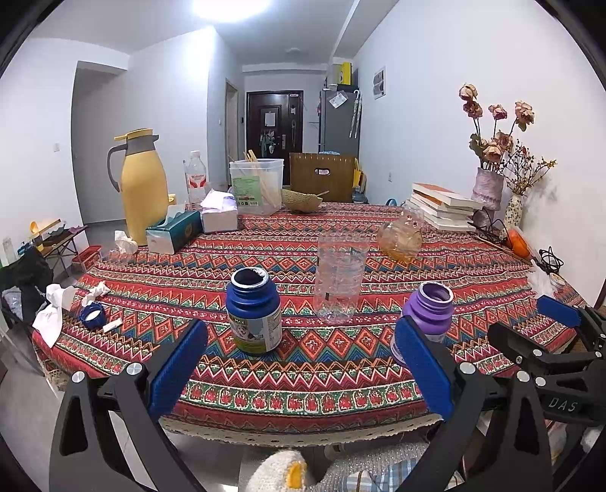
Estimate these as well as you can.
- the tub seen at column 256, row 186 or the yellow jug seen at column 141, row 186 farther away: the tub
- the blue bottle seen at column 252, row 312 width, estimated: 2 inches
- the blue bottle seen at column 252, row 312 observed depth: 9 inches
